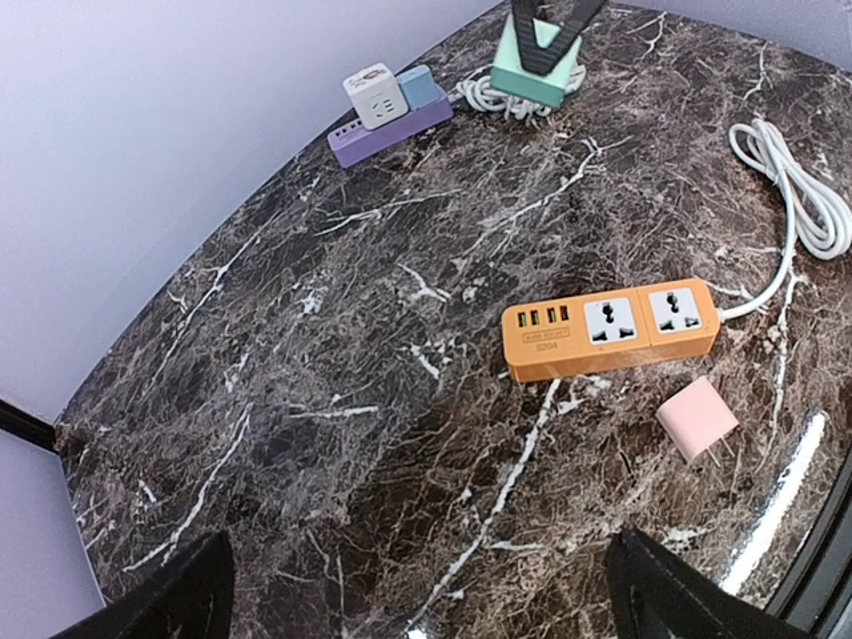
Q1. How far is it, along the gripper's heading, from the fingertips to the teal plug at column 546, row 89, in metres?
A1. 0.18

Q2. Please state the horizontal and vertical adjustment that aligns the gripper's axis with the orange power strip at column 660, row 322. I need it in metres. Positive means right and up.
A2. [0.17, -0.03]

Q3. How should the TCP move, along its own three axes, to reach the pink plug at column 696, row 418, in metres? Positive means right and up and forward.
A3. [0.18, -0.07, 0.14]

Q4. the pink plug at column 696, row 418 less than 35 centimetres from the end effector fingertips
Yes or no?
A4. Yes.

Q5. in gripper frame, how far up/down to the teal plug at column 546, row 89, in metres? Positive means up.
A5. 0.11

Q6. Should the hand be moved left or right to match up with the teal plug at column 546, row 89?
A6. right

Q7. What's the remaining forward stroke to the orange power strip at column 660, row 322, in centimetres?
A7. 20

